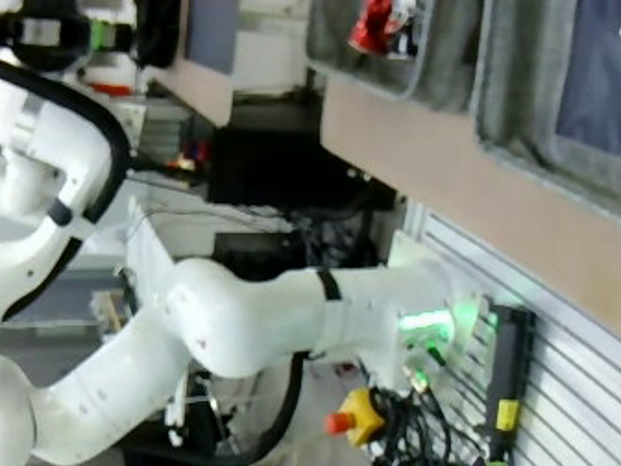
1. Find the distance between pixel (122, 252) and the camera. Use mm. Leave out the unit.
2725
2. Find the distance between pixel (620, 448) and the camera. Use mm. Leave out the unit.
676
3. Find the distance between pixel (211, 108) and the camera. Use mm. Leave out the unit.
2024
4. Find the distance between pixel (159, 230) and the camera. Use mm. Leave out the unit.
2905
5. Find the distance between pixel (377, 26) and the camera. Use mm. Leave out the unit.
818
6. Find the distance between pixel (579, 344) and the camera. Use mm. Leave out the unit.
749
